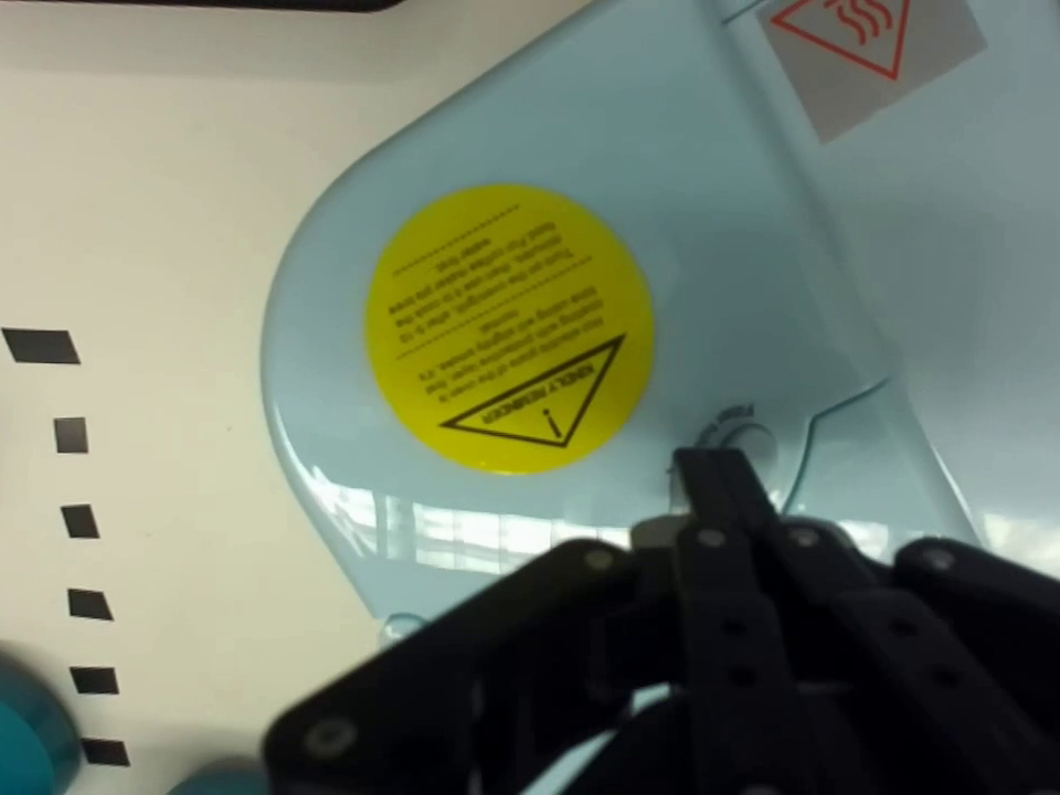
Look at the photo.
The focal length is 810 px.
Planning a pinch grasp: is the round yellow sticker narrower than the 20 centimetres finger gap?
Yes
